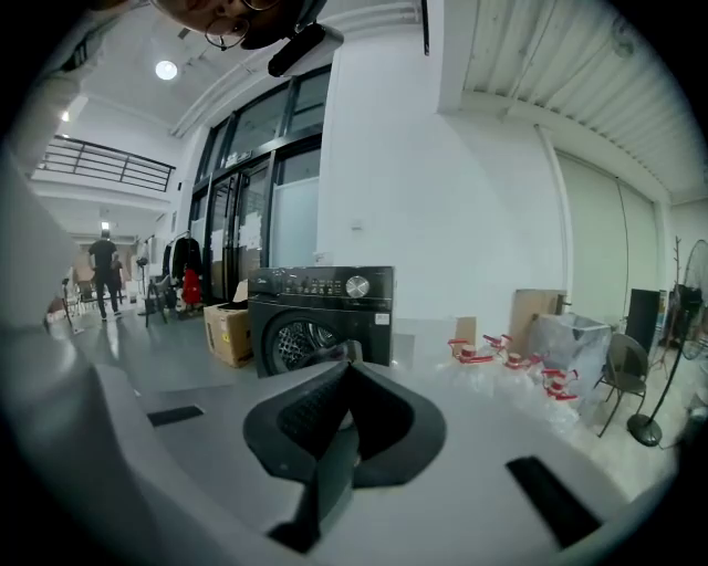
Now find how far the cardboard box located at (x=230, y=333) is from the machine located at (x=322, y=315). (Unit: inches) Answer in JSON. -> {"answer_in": 46.2}
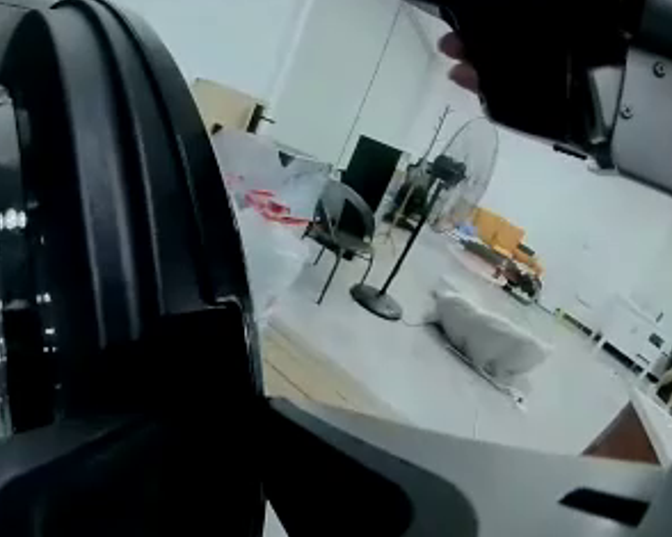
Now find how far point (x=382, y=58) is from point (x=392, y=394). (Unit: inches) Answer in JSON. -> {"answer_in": 130.4}
